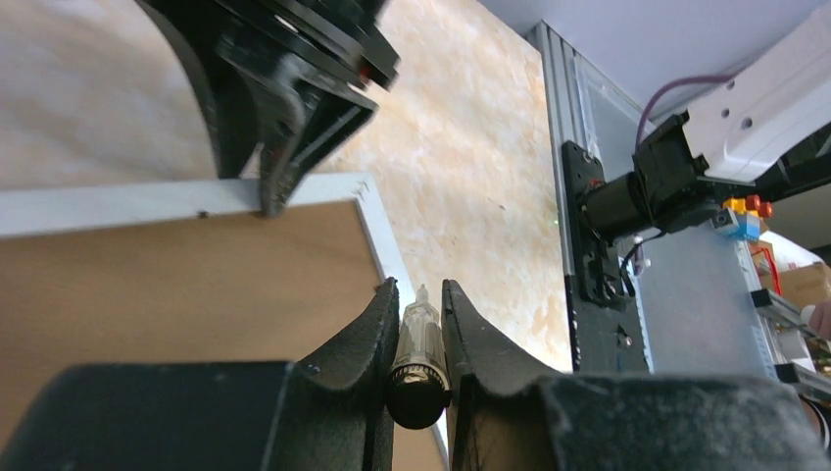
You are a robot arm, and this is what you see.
> Judging by the image, how wide do you think the dark round stub at pixel (416, 396) is in mm?
13 millimetres
